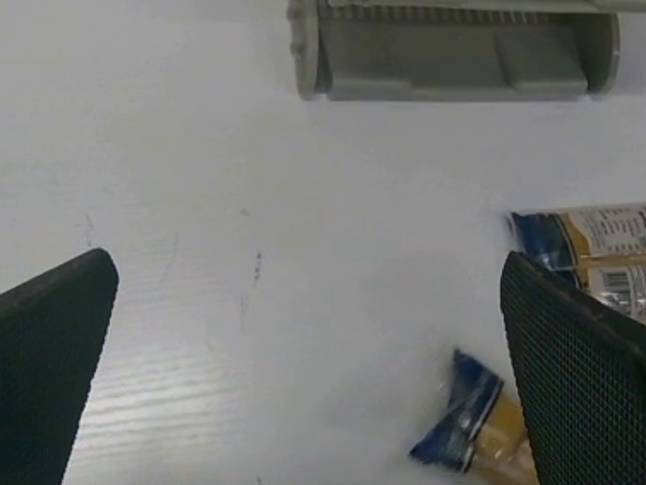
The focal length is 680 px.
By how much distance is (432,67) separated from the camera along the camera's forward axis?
1.612ft

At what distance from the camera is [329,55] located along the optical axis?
1.539 ft

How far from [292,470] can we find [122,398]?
4.19 inches

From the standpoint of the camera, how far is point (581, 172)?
0.502m

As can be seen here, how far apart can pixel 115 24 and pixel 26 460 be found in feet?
1.349

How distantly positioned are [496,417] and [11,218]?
317mm

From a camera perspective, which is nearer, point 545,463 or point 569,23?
point 545,463

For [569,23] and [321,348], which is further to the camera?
[569,23]

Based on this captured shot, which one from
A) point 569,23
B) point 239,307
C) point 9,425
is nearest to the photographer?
point 9,425

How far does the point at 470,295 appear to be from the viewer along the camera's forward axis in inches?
17.93

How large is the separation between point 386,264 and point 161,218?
149mm

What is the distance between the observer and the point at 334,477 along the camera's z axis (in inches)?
16.00

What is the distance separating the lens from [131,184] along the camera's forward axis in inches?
17.01

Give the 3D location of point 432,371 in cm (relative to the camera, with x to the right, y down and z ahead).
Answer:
(7.0, 8.1, 43.6)

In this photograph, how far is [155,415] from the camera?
39.6 cm

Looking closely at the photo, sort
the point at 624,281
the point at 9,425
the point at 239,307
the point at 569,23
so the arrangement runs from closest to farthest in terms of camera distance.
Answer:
the point at 9,425, the point at 239,307, the point at 624,281, the point at 569,23

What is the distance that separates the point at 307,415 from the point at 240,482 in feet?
0.174

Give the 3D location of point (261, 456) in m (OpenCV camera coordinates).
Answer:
(-0.036, 0.123, 0.401)

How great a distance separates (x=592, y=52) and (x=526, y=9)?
14.1 cm

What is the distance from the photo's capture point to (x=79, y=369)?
0.131 m

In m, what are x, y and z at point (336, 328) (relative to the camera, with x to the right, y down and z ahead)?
(0.009, 0.053, 0.431)

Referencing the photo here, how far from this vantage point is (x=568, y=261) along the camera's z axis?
17.78 inches

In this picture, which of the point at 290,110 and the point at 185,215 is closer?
the point at 185,215
